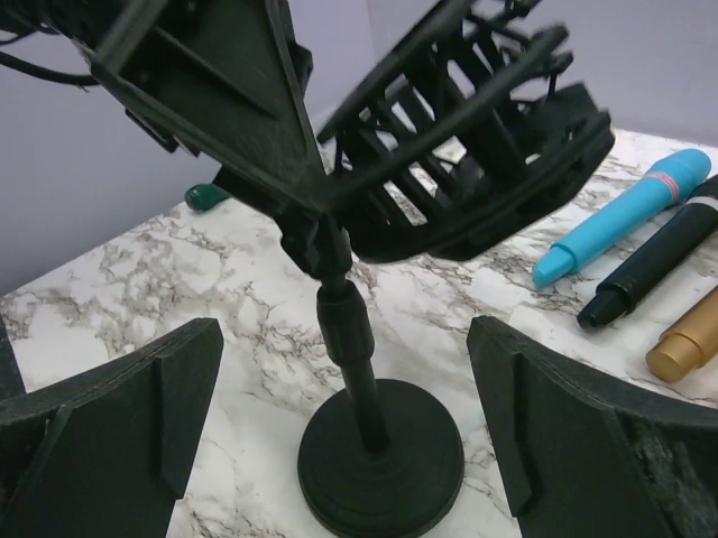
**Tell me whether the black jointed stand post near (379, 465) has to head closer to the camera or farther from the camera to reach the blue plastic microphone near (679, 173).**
farther

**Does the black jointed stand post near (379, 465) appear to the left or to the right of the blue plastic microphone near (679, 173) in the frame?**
left

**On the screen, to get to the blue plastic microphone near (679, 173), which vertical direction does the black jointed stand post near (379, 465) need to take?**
up

